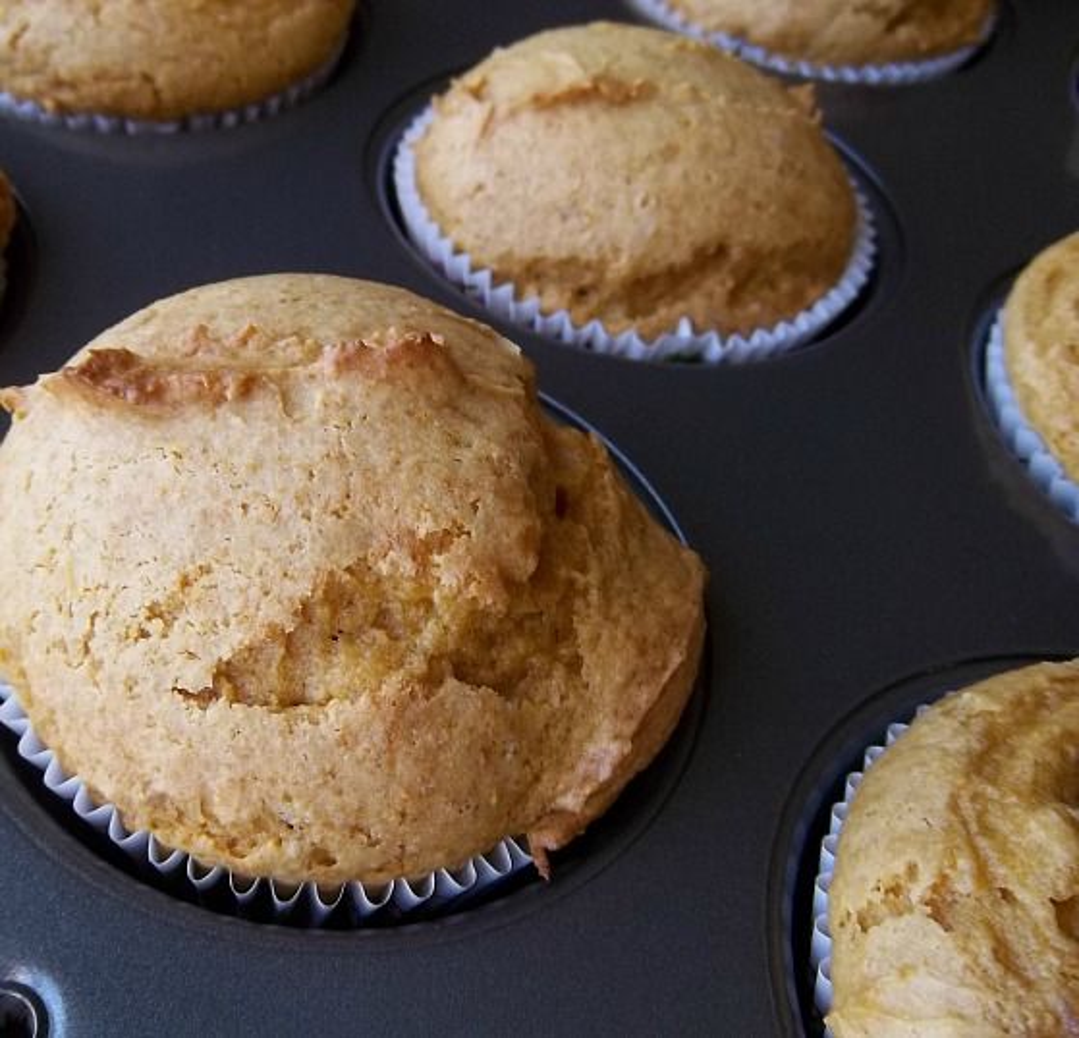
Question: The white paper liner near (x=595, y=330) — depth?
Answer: 27.3cm.

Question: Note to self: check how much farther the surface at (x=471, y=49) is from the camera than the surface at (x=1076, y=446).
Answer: 5.2cm.

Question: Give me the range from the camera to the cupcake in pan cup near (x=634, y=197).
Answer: 27.2cm.

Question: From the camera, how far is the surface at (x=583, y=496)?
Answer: 23.3cm.

